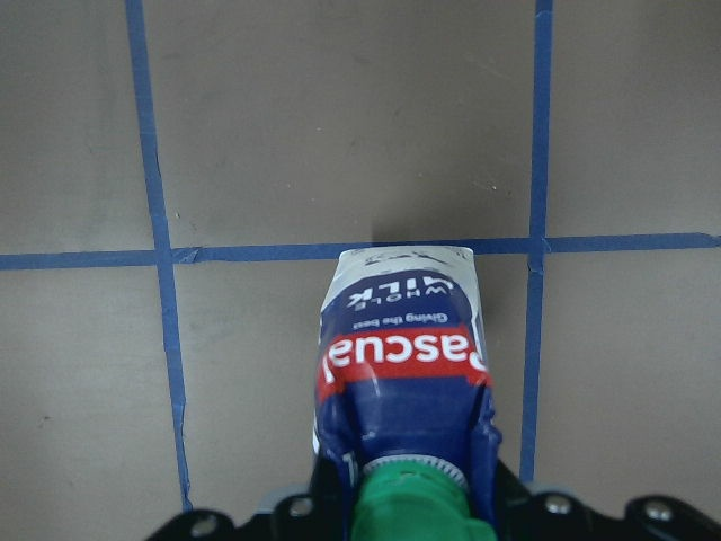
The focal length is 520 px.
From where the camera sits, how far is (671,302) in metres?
0.338

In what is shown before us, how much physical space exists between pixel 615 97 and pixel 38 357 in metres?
0.403

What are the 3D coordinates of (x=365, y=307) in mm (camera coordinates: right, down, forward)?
(1, 11, 162)

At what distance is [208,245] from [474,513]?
24.9cm

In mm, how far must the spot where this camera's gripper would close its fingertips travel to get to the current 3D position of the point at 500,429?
220

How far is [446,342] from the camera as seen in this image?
141 mm

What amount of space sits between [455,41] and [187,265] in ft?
0.700

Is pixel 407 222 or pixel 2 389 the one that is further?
pixel 2 389

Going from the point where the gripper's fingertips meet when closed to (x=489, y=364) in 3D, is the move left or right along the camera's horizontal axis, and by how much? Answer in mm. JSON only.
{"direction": "right", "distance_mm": 72}

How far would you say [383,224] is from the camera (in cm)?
32.8

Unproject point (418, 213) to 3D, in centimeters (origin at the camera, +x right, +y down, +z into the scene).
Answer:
(3.5, -3.6, 32.7)

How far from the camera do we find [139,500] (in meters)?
0.372

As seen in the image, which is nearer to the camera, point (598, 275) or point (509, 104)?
point (509, 104)

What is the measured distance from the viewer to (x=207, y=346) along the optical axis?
13.65 inches

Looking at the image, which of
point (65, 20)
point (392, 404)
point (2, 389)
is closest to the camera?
point (392, 404)

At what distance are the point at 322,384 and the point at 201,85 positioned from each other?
0.238 m

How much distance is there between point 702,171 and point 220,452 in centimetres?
36.2

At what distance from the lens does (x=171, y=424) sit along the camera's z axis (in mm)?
359

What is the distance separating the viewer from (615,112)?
313mm

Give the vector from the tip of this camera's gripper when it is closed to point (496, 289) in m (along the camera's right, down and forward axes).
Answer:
(0.074, -0.046, 0.176)

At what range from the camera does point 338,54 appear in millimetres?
307

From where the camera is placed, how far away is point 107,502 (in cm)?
37.2

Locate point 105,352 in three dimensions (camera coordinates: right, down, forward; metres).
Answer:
(-0.171, 0.054, 0.348)

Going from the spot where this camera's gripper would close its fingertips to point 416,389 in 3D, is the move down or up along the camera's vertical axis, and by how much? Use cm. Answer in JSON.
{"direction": "up", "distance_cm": 2.7}

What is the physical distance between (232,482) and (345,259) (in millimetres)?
204

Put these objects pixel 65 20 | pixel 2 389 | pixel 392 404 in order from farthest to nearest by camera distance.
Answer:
pixel 2 389
pixel 65 20
pixel 392 404
